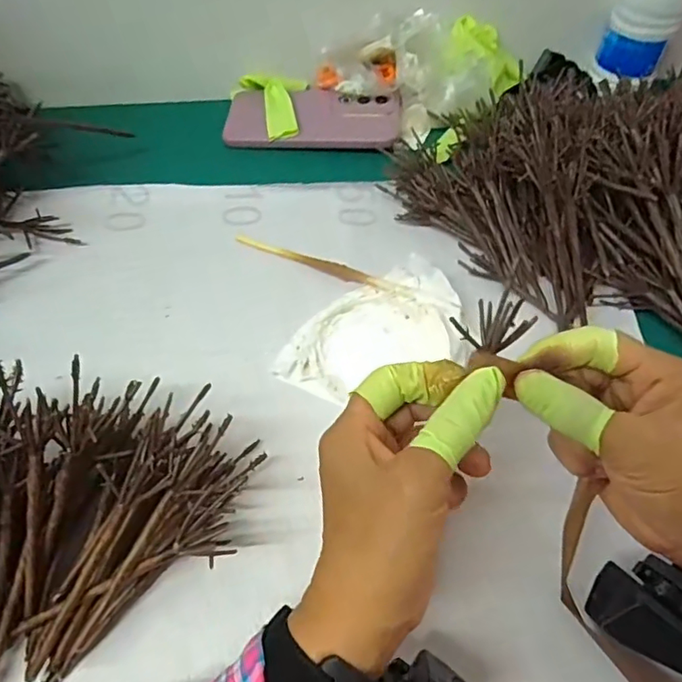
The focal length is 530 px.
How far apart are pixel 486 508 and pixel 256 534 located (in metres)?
0.139

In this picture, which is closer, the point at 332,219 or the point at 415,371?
the point at 415,371

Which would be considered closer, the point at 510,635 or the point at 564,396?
the point at 564,396

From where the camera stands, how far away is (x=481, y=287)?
0.412 meters

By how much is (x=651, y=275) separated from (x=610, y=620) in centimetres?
23.3

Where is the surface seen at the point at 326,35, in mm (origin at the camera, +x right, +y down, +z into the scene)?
(-23, -479, 837)

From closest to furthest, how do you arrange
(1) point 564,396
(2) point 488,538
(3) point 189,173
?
1. (1) point 564,396
2. (2) point 488,538
3. (3) point 189,173

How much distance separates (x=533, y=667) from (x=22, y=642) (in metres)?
0.263

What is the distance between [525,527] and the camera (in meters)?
0.311

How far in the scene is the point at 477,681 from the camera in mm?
271

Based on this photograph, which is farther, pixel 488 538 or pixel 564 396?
pixel 488 538

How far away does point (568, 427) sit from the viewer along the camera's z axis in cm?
23.3

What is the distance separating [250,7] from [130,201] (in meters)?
0.522

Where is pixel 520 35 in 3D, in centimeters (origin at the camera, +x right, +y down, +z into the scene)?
(24.1, -41.1, 71.9)

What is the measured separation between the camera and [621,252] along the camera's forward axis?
0.383 meters

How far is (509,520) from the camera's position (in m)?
0.317

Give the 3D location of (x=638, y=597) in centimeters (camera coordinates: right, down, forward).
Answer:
(13.6, 11.7, 24.5)

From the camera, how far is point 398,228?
17.49 inches

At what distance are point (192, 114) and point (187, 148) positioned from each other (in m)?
0.035

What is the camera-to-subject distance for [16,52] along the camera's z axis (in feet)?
2.126

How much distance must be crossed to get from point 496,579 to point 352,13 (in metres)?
0.820

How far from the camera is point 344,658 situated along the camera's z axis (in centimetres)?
19.9

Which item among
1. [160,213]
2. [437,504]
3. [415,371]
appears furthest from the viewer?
[160,213]
